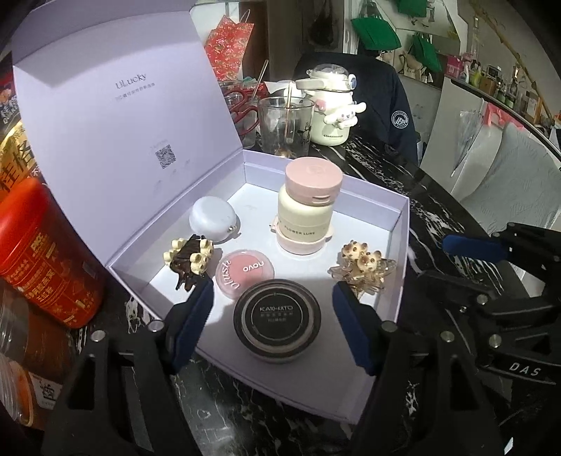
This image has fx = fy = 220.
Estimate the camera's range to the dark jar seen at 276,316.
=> about 14.9 centimetres
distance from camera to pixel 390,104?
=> about 45.1 centimetres
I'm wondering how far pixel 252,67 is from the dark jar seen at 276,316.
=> about 414.2 centimetres
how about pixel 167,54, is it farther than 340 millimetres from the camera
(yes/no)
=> no
